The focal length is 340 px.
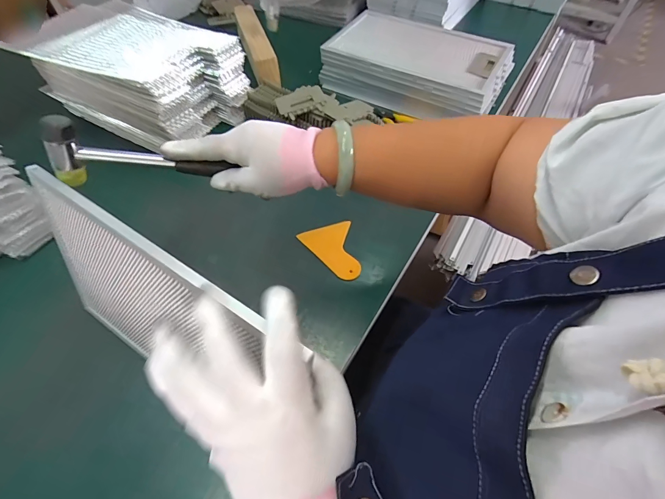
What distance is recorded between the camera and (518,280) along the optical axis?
0.799 ft

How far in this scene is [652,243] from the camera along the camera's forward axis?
0.18m

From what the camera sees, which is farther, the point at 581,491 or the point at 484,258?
the point at 484,258

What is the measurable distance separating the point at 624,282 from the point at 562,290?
30 mm

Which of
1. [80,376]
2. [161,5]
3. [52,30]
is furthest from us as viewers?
[161,5]

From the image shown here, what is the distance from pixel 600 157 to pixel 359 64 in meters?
0.55

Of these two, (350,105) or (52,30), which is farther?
(52,30)

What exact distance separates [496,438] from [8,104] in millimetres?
1200

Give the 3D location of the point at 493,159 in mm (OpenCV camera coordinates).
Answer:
(156, -87, 333)

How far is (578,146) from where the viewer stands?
24.6cm

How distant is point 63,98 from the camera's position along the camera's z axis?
659 millimetres

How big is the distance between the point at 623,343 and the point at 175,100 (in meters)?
0.61

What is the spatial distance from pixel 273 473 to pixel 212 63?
0.62 m

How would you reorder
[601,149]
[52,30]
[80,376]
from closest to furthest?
1. [601,149]
2. [80,376]
3. [52,30]

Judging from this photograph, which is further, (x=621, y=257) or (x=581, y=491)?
(x=621, y=257)

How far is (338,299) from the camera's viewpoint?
52.8 cm

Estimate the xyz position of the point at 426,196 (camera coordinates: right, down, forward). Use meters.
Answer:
(0.101, -0.057, 0.368)

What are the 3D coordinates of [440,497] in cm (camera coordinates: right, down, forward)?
(5.9, 13.5, 18.8)

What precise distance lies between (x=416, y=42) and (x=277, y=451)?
85.5 centimetres

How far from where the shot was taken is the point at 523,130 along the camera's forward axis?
12.60 inches

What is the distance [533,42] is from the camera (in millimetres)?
1159

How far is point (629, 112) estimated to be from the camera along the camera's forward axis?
0.825 feet

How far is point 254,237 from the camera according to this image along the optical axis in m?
0.53
